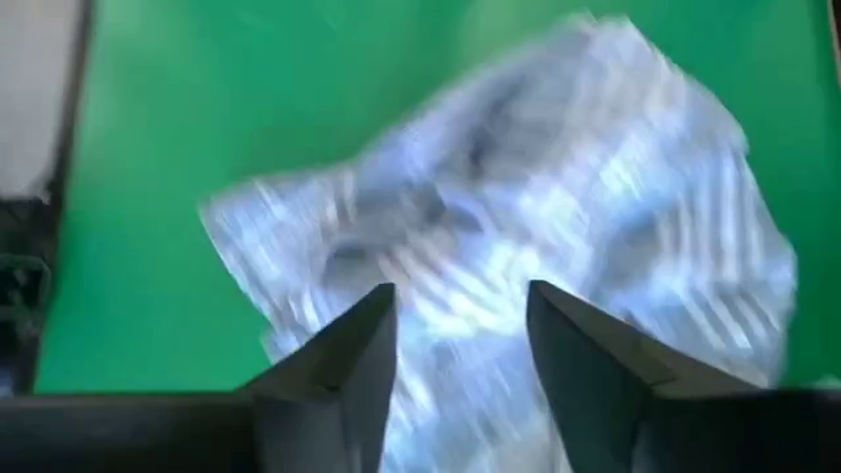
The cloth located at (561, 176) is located 22.0 centimetres from the end effector's fingertips.
